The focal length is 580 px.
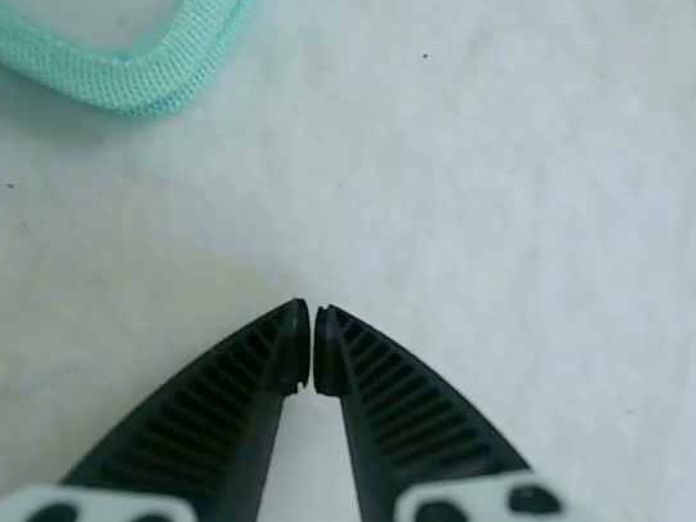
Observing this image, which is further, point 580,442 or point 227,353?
point 580,442

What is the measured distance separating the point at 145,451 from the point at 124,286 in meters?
0.077

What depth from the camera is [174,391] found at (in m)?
0.104

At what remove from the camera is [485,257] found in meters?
0.178

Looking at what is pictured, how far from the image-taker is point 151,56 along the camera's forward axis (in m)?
0.148

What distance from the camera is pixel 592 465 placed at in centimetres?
18.5

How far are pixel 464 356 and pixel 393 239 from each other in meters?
0.042

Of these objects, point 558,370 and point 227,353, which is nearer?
point 227,353

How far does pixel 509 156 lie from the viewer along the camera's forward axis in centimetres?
17.9

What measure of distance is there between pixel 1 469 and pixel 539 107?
182 mm

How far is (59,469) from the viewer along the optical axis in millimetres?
154

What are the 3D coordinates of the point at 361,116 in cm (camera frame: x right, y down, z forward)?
(0.4, -4.3, 17.2)

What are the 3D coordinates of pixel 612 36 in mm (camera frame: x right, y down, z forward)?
(84, -71, 184)

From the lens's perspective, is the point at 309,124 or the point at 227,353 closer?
the point at 227,353

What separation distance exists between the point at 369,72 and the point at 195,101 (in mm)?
51

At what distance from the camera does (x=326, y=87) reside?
6.69 inches

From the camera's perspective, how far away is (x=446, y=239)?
17.5cm

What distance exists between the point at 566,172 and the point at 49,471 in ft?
0.558

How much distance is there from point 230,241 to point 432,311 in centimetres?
6.3

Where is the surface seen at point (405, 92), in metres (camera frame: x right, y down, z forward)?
(0.017, -0.051, 0.174)

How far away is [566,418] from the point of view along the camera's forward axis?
0.600 feet
